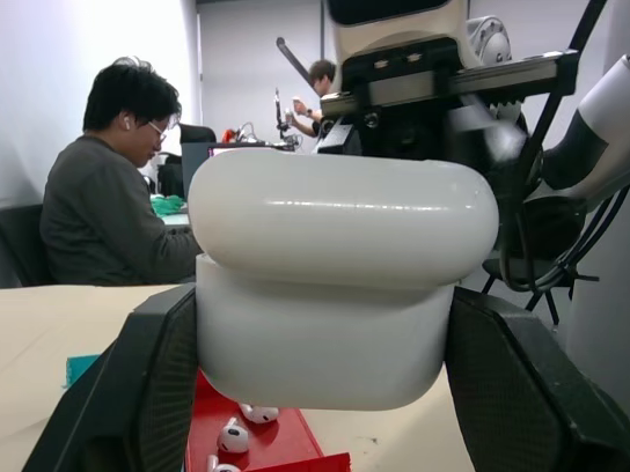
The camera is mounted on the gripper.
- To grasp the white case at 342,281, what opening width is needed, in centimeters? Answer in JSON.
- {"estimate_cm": 5.1}
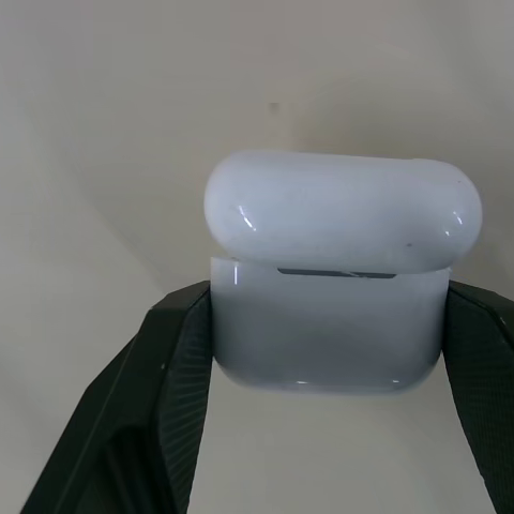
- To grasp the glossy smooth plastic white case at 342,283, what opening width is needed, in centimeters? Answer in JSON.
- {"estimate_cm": 4.9}
